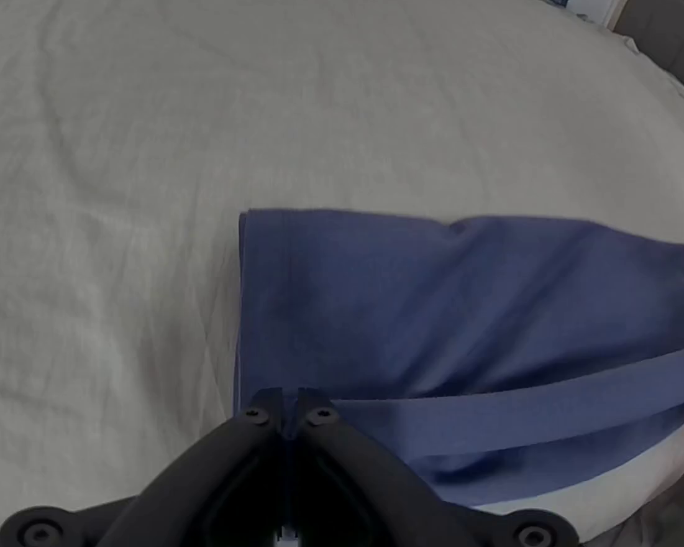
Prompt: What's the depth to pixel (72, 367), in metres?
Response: 0.129 metres

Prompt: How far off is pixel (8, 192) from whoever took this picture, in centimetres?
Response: 15.8 centimetres

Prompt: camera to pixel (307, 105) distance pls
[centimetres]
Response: 24.5 centimetres

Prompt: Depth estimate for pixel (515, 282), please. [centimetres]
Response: 19.6 centimetres

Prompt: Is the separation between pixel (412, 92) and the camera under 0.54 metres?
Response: yep

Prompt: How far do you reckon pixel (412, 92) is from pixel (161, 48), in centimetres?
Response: 24.1 centimetres

